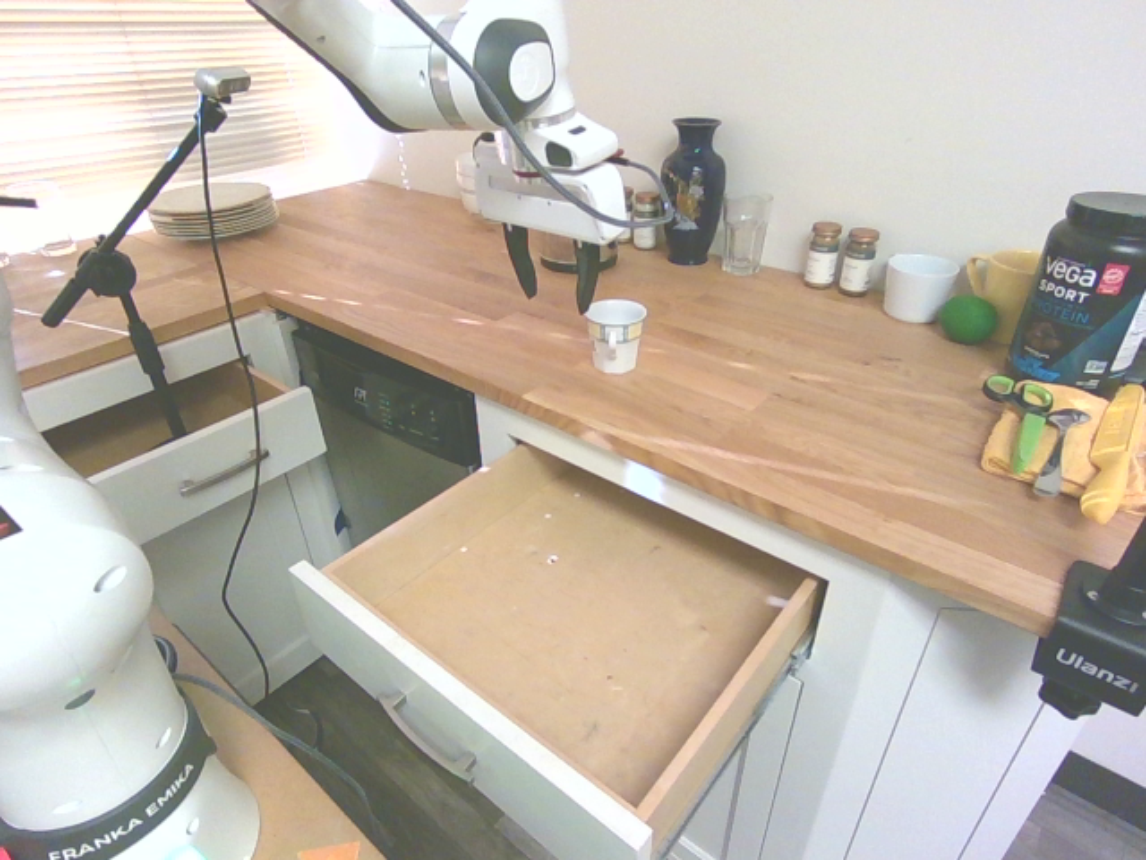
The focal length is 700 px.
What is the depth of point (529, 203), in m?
0.772
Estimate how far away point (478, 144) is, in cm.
80.0
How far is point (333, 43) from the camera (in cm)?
57.4
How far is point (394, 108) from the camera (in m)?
0.640
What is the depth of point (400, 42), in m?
0.612
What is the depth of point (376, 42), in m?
0.616
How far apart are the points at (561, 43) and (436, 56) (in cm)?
13.6
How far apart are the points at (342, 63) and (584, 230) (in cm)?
27.2
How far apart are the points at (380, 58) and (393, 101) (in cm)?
3.5
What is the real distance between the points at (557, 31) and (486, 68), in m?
0.120
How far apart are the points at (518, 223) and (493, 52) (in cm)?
23.4
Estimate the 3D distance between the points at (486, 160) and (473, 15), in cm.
19.6
